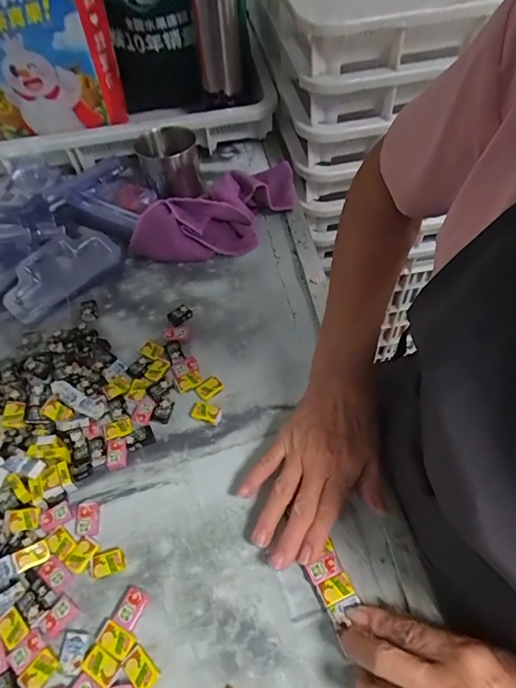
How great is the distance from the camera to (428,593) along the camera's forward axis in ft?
1.109

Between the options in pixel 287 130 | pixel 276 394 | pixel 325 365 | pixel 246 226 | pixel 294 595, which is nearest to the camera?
pixel 294 595

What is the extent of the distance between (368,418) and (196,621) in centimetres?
21.1

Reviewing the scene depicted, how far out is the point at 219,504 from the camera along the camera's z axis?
39.6 cm

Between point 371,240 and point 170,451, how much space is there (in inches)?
10.50

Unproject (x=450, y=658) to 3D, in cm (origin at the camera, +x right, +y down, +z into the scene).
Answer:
(11.8, 19.2, 27.3)

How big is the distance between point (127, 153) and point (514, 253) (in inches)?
25.03

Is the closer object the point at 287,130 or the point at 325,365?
the point at 325,365

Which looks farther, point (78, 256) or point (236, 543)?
point (78, 256)

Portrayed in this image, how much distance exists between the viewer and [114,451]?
41.8cm

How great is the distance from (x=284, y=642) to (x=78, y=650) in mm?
152

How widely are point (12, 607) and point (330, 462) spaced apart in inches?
10.81

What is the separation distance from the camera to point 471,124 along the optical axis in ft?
0.939

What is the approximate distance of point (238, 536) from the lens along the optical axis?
0.377 m

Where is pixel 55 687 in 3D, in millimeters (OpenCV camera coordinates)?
(-145, 245, 319)

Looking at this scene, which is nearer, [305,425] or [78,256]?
[305,425]

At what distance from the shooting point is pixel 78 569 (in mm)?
362

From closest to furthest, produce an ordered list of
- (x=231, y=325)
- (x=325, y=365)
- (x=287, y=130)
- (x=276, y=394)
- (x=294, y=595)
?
(x=294, y=595)
(x=325, y=365)
(x=276, y=394)
(x=231, y=325)
(x=287, y=130)

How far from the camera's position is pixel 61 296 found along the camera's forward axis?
52.4cm

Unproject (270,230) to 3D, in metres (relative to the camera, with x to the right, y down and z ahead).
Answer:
(0.018, -0.154, 0.603)

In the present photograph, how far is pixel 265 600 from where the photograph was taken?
13.77 inches

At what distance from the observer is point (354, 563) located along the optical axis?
0.360 metres

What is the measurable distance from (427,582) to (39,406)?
37.8cm
